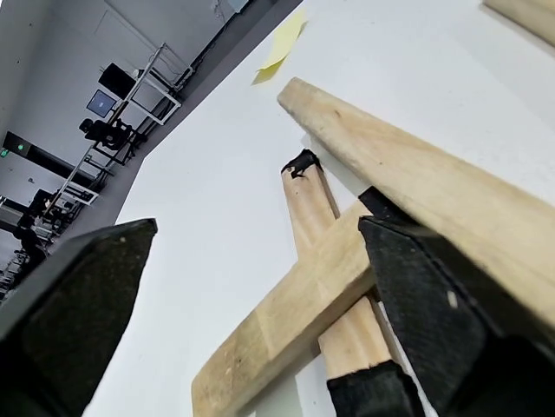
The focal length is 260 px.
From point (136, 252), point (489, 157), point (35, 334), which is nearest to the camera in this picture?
point (35, 334)

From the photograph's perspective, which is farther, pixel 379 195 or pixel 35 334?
pixel 379 195

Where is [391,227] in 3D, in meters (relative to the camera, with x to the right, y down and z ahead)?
(0.033, 0.003, 0.074)

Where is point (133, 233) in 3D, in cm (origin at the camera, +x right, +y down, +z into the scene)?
(-4.2, 0.5, 7.9)

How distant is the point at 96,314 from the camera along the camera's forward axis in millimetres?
64

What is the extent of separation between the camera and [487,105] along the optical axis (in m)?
0.124

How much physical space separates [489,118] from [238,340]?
0.161m

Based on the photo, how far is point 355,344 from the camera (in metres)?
0.102

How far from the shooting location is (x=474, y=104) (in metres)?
0.128

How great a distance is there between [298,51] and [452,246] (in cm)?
37.9

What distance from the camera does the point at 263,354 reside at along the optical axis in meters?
0.122

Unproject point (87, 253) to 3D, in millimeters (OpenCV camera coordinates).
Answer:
(-44, 8, 62)

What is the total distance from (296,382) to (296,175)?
0.132 metres

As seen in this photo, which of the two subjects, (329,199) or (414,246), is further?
(329,199)

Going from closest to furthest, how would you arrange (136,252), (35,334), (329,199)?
1. (35,334)
2. (136,252)
3. (329,199)

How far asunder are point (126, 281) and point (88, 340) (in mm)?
17

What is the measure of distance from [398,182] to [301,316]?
70 mm

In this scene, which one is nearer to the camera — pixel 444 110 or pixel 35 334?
pixel 35 334

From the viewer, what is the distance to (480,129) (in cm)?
11.9

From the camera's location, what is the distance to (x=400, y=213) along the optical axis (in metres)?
0.103

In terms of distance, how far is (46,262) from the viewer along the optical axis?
60 mm

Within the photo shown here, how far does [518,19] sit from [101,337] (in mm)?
231

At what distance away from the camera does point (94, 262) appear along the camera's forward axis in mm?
63
